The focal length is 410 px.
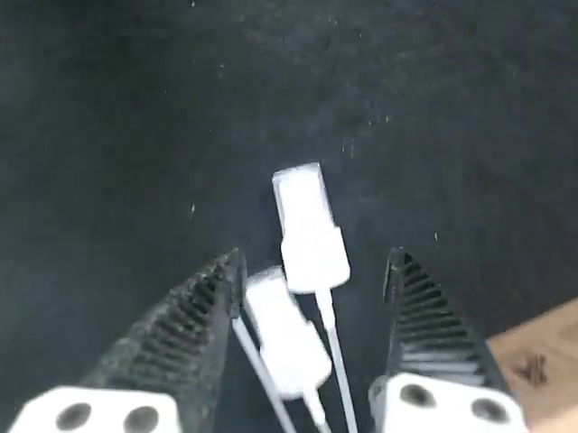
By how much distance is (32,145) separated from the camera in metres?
0.15

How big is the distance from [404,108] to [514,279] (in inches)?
3.35

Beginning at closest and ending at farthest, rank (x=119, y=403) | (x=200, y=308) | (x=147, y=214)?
(x=119, y=403) → (x=200, y=308) → (x=147, y=214)

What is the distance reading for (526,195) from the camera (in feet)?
0.55

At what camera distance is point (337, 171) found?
0.527ft

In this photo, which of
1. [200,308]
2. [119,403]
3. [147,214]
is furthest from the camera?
[147,214]

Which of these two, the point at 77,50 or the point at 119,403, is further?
the point at 77,50

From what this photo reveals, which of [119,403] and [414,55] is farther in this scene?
[414,55]

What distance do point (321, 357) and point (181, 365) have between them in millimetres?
81

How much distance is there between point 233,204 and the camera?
0.16 meters

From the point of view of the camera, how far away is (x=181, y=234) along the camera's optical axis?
0.514 feet

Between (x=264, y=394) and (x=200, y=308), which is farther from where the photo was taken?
(x=264, y=394)

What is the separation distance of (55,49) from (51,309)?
3.76 inches

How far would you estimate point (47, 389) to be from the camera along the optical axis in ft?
0.51

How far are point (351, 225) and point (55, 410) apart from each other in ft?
0.38

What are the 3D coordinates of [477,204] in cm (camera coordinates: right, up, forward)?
(7.9, 0.4, 16.7)

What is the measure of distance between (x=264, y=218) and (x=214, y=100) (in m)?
0.05

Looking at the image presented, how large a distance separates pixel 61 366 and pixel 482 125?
189mm

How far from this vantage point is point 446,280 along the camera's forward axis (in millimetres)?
169

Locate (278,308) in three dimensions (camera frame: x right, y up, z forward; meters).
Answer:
(-0.001, -0.035, 0.154)

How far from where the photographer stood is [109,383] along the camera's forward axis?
82 millimetres

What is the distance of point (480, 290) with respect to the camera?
17.1 cm

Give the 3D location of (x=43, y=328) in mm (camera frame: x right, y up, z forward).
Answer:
(-90, -43, 154)
